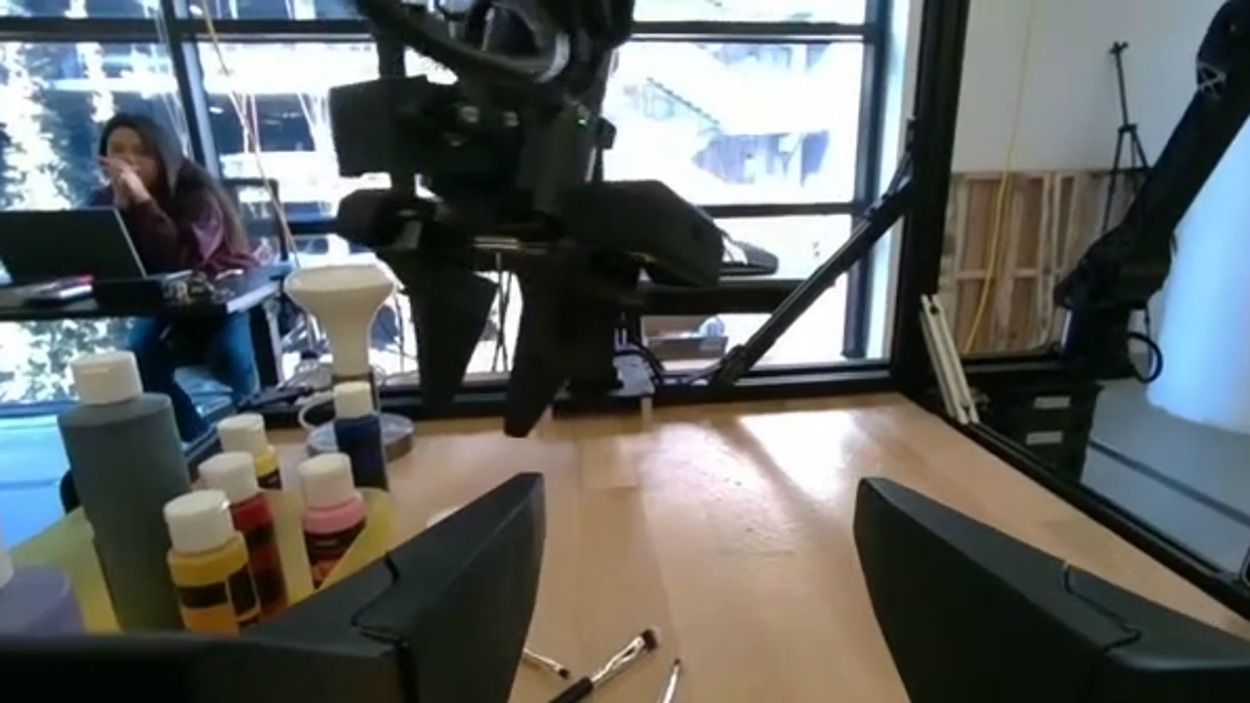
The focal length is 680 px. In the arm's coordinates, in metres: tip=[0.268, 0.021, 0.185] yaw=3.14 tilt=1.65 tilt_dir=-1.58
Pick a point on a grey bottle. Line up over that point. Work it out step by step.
Grey bottle: at (121, 438)
Spot straight below the gripper: below the picture
Error right in the picture ≈ -0.279 m
Error up in the picture ≈ 0.231 m
Picture right, in the arm's axes = (cos(yaw), sin(yaw)) = (cos(3.14), sin(3.14)) = (-1.000, 0.002)
Picture up, in the arm's axes = (-sin(yaw), cos(yaw)) = (-0.002, -1.000)
Move = error right × picture right + error up × picture up = -0.279 × (-1.000, 0.002) + 0.231 × (-0.002, -1.000) = (0.279, -0.232) m
Target = tip + move = (0.268, 0.021) + (0.279, -0.232) = (0.547, -0.211) m
Distance to move = √(0.279² + (-0.232)²) = 0.363 m
Already lined up (within 0.02 m)? 0.363 ≥ 0.02, so no
